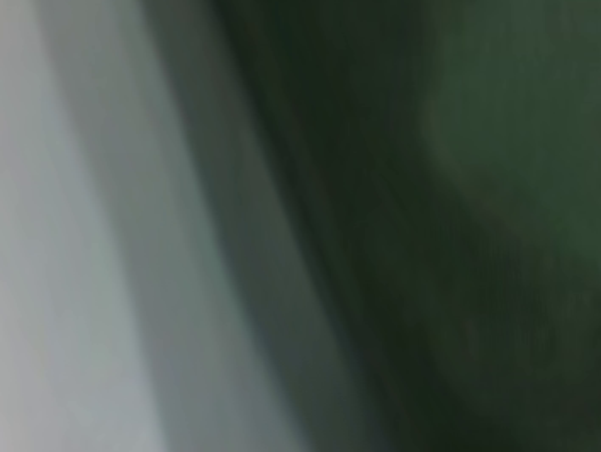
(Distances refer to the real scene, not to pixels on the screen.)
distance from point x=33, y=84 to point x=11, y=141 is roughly 9 millimeters
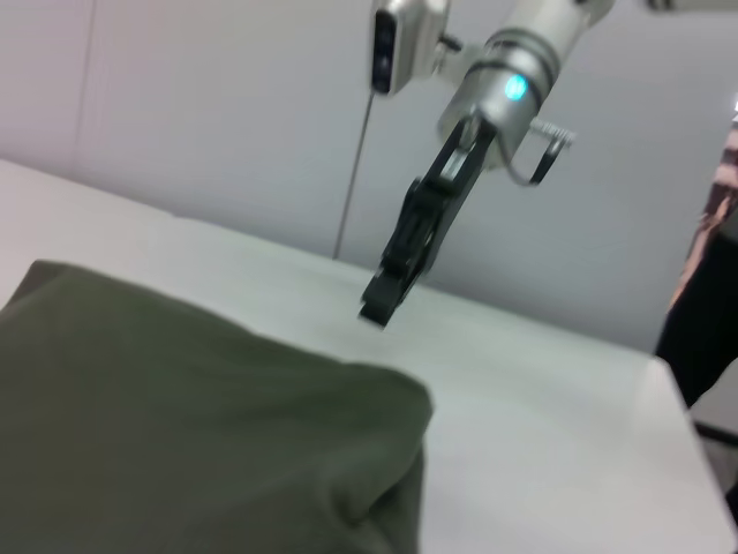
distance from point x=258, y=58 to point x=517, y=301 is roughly 415 millimeters
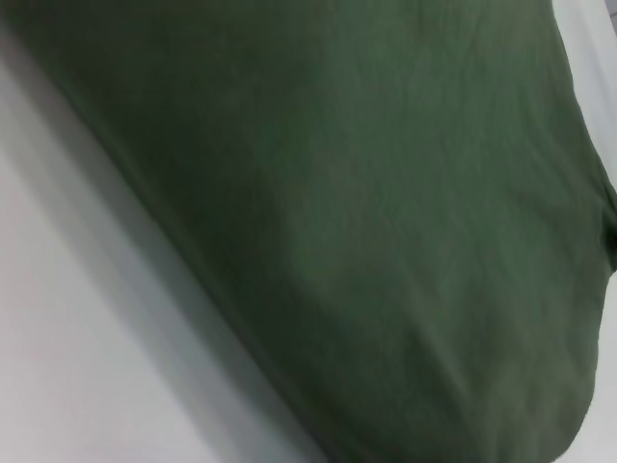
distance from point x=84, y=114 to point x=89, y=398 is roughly 70 millimeters
